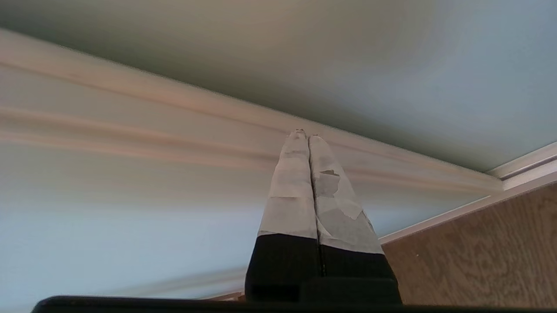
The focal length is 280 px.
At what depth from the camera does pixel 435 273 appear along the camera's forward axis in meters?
0.67

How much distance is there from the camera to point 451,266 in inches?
25.46

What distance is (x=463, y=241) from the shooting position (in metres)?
0.64

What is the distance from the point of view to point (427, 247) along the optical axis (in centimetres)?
68.9

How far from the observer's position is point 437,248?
673 mm

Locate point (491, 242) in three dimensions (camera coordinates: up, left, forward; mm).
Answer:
(-185, -459, 600)

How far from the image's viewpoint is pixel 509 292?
0.57 meters

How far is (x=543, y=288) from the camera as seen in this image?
534mm

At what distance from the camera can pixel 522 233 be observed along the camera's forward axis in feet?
1.86

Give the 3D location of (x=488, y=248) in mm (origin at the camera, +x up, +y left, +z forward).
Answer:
(-198, -454, 603)

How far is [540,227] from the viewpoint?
0.55 metres

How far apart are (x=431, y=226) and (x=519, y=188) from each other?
0.20 m

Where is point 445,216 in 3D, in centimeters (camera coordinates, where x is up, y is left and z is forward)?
(-13.4, -37.8, 63.1)
